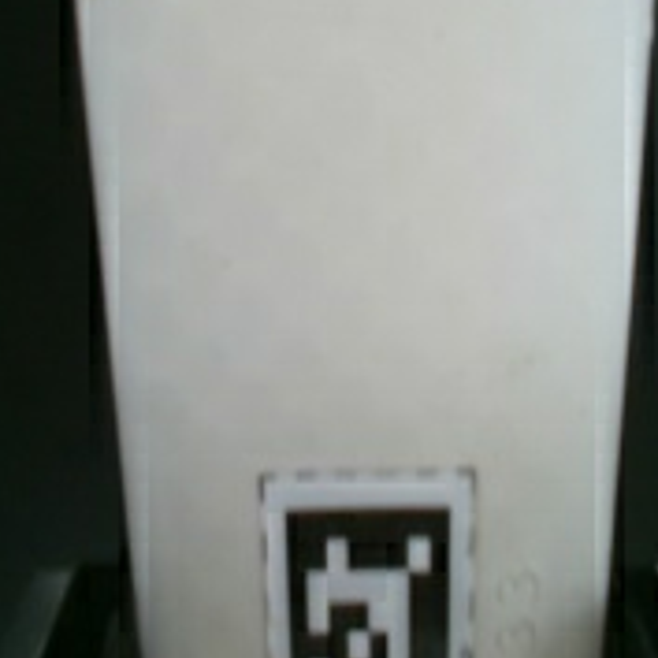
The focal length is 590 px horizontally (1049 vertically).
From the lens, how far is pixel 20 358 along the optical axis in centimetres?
24.6

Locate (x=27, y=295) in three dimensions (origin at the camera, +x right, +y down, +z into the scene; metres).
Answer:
(-0.122, -0.008, 0.240)

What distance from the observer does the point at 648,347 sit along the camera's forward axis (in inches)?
9.74

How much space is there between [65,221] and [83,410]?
0.154 ft

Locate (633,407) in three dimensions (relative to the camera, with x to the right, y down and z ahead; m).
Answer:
(0.131, 0.019, 0.252)

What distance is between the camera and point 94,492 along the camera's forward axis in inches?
10.18

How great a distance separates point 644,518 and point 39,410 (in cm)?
26.5

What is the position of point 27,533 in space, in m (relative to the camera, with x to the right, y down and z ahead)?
(-0.133, 0.051, 0.263)

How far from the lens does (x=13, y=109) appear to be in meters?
0.224

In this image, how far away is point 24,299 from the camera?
0.240 m

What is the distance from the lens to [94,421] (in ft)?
0.827

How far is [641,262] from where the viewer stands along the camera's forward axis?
24.2 centimetres

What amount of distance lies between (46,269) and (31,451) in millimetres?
48

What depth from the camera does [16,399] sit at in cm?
24.9

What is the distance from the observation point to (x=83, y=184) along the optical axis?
23.1cm
